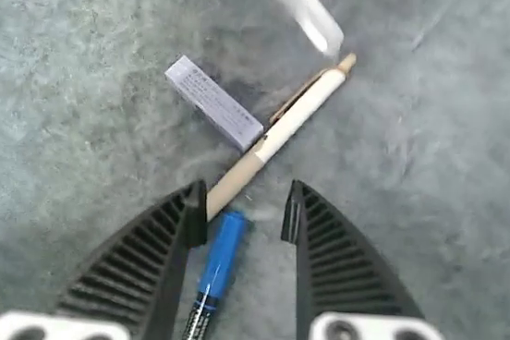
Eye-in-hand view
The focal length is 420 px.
Q: Grasp planning: width of the eraser box located at (212, 103), in millimetres?
A: 16 mm
Q: What is the distance between the camera and the eraser box located at (212, 103)?
A: 216 mm B: 425 mm
A: A
Q: Guess how far the blue marker located at (213, 269) is from the lens.
A: 358 mm B: 109 mm C: 198 mm D: 648 mm
A: C
Q: What's the range from the camera to the beige pen located at (280, 135)?
A: 144 mm B: 214 mm C: 317 mm D: 97 mm
A: B
